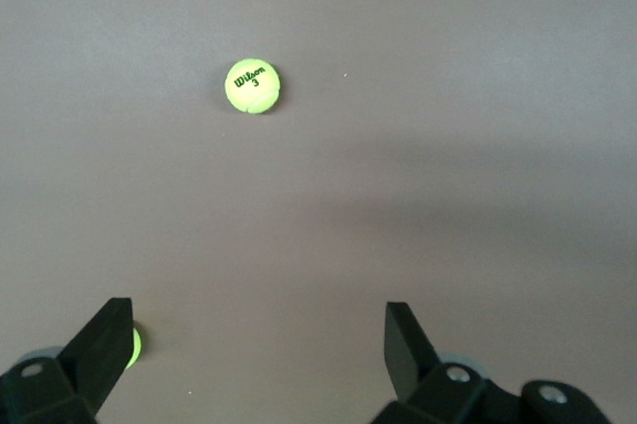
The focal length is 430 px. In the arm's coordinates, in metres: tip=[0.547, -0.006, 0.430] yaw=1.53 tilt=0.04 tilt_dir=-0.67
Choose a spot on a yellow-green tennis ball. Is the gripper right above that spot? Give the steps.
Yellow-green tennis ball: pixel (252, 84)
Going straight down, the gripper lands at: (287, 170)
Offset right in the image ≈ -0.038 m
Offset up in the image ≈ 0.115 m
Image right, in the arm's axes = (cos(yaw), sin(yaw)) = (cos(1.53), sin(1.53)) = (0.041, 0.999)
Image up, in the arm's axes = (-sin(yaw), cos(yaw)) = (-0.999, 0.041)
Move = offset right · image right + offset up · image up = -0.038 · (0.041, 0.999) + 0.115 · (-0.999, 0.041) = (-0.116, -0.033) m
Goal = tip + move = (0.547, -0.006) + (-0.116, -0.033) = (0.431, -0.039) m
Distance to move = √((-0.116)² + (-0.033)²) = 0.121 m
Lined up (within 0.02 m)? 0.121 ≥ 0.02, so no
